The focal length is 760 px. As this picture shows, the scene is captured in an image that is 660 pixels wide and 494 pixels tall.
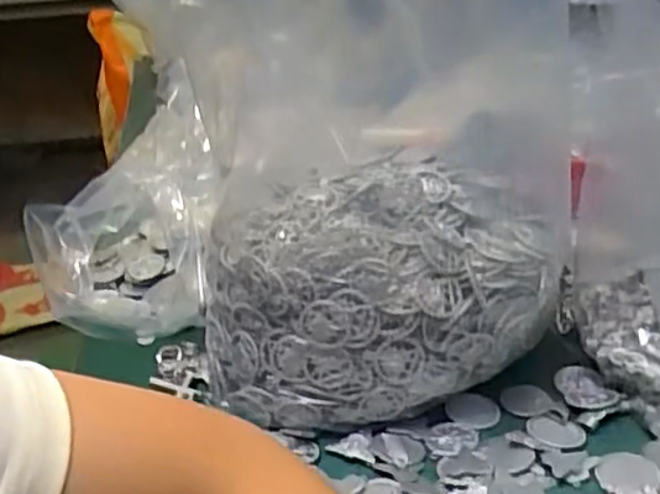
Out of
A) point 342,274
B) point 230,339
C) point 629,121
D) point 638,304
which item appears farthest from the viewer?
point 629,121

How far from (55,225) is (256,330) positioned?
0.32 m

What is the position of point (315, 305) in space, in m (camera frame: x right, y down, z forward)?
(-0.010, 0.039, 0.503)

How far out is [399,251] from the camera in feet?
1.74

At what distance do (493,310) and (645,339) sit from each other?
0.13m

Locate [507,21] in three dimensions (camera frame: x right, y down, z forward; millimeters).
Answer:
(290, -370, 1280)

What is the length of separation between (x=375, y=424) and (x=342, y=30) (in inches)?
38.14

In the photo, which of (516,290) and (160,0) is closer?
(516,290)

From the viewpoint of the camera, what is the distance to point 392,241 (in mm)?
537

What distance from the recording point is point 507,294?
52.9 centimetres

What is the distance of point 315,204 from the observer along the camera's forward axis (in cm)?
56.8

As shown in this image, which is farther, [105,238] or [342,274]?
[105,238]

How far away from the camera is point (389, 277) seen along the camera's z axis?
0.50 meters

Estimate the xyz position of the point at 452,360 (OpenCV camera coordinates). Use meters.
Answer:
(0.084, 0.078, 0.527)

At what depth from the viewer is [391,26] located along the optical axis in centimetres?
134.4

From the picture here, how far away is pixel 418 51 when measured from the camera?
1396 mm

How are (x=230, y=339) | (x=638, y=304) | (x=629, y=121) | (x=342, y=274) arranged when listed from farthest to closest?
1. (x=629, y=121)
2. (x=638, y=304)
3. (x=230, y=339)
4. (x=342, y=274)

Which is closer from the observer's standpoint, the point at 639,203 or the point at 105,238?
the point at 639,203

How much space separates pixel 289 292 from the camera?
0.51 metres

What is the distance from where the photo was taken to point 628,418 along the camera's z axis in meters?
0.57

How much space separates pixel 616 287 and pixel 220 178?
37.6 centimetres

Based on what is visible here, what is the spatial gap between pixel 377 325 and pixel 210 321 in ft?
0.46

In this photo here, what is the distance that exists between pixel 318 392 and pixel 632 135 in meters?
0.38
